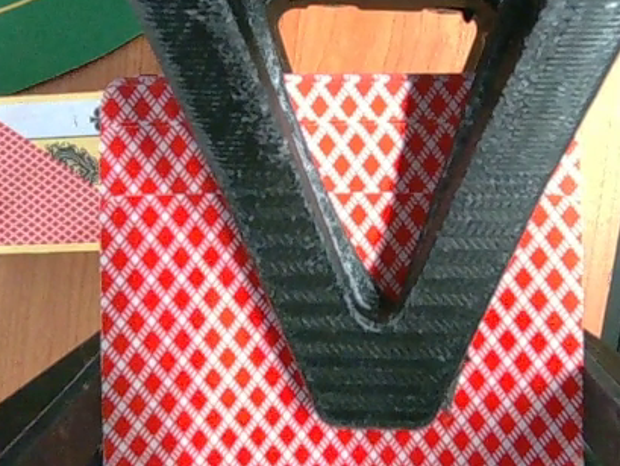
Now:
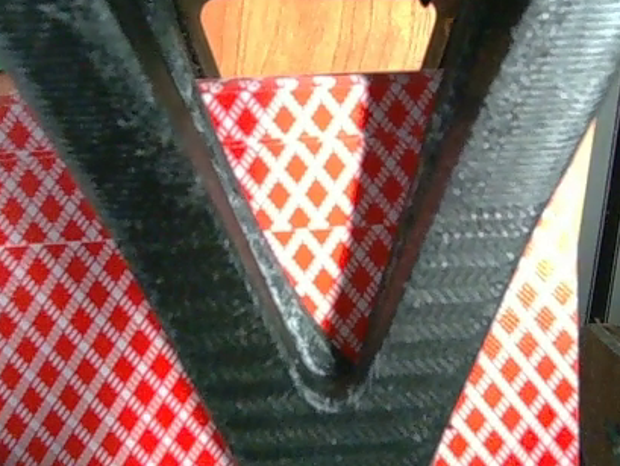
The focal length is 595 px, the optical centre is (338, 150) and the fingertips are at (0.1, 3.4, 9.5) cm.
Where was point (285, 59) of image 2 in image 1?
[339, 61]
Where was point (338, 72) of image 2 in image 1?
[391, 71]
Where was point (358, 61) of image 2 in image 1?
[408, 64]
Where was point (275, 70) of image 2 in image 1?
[330, 69]
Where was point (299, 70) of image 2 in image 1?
[354, 69]
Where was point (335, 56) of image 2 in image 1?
[386, 60]
